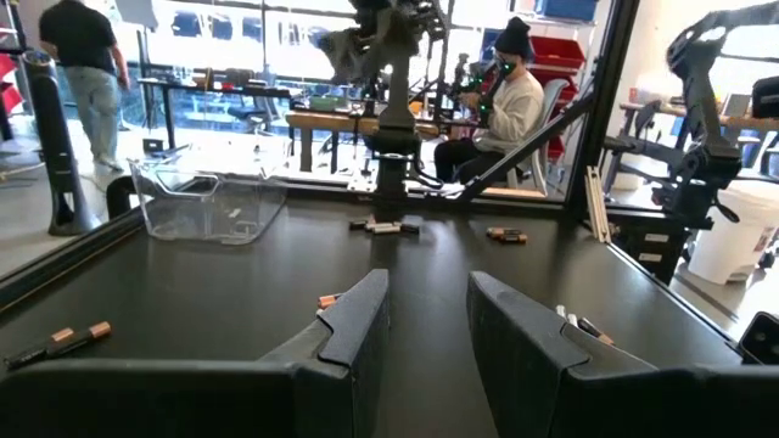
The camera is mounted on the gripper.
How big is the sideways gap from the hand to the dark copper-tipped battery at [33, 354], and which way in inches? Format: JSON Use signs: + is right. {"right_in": -12.2}
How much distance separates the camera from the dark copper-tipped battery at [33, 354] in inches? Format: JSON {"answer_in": 12.7}
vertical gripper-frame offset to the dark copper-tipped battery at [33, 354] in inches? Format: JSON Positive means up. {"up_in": -6.2}
